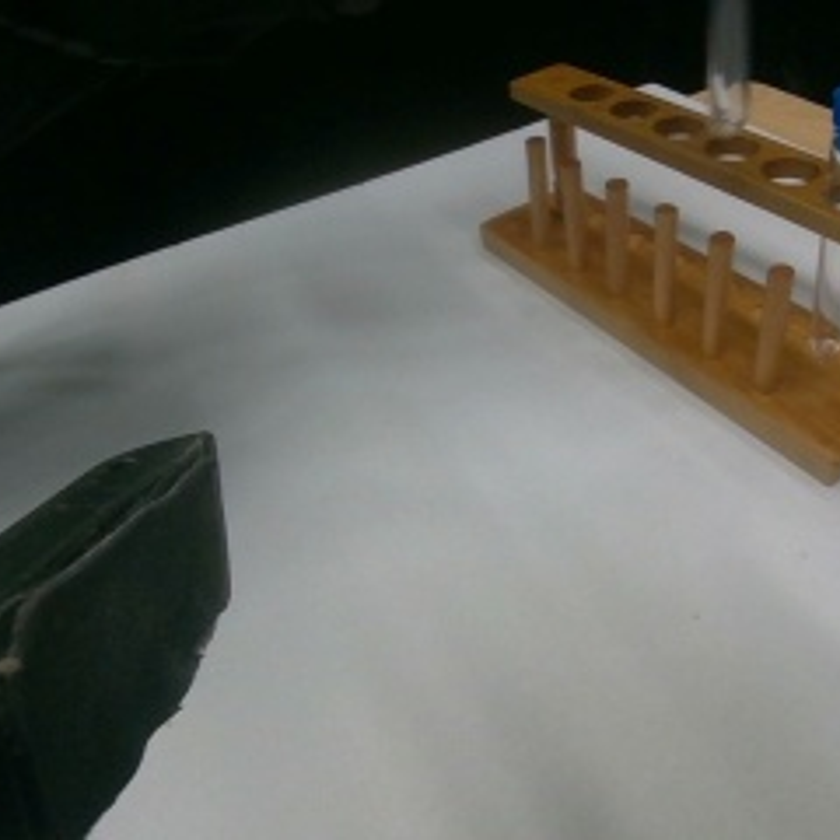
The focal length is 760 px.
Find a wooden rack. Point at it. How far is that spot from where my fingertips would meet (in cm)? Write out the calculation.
Where the fingertips would meet: at (576, 463), depth ≈ 11.2 cm
Wooden rack: at (712, 323), depth ≈ 31.6 cm
Forward = object depth - fingertip depth = 31.6 - 11.2 = 20.4 cm
Right of the fingertips ≈ 7.2 cm
Down from the fingertips ≈ -4.6 cm
Total distance = √(forward² + right² + down²) = √(20.4² + 7.2² + (-4.6)²) = 22.1 cm
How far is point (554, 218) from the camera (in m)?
0.420
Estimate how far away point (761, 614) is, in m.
0.255
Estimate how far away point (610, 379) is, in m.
0.347
